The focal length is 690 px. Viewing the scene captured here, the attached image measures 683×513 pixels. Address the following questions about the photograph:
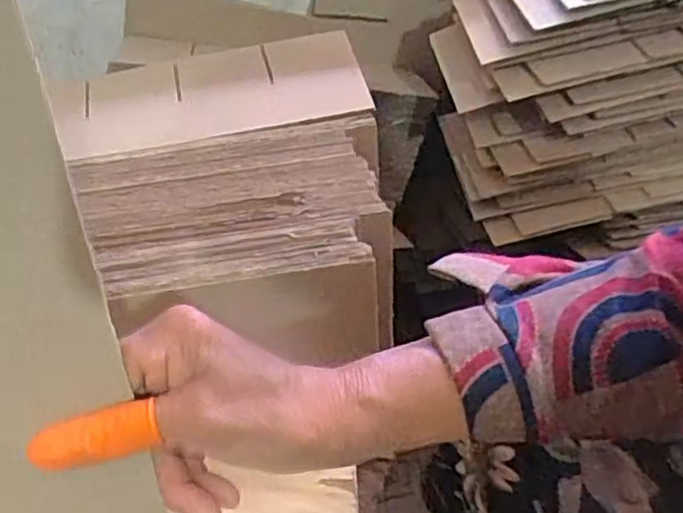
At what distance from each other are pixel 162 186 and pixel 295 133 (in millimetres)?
128

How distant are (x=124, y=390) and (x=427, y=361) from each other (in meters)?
0.133

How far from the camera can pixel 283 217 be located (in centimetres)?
52.9

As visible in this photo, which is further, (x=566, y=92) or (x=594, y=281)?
(x=566, y=92)

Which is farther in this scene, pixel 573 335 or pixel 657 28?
pixel 657 28

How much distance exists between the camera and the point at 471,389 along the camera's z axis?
1.025 ft

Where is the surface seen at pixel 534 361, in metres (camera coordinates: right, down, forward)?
(0.081, 0.046, 0.322)

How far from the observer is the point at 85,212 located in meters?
0.532

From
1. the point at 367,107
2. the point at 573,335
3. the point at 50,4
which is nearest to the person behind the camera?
the point at 573,335

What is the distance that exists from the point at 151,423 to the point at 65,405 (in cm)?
3.8

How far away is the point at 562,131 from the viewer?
650 millimetres

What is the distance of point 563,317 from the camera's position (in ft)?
1.082

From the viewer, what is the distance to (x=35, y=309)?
0.861ft

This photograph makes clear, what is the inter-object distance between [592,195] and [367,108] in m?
0.220

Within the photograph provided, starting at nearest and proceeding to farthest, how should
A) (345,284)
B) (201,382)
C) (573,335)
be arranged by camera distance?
(201,382) < (573,335) < (345,284)

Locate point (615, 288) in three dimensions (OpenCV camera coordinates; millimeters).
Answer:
(119, 14, 335)

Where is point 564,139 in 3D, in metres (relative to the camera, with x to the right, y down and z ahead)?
(0.185, -0.101, 0.637)

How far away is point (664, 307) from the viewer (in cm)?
32.8

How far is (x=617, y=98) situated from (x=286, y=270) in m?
0.319

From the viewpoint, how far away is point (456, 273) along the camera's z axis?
35.8cm

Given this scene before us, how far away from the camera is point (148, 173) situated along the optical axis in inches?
22.45

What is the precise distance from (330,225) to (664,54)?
30.1 cm

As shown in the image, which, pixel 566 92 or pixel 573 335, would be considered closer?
pixel 573 335
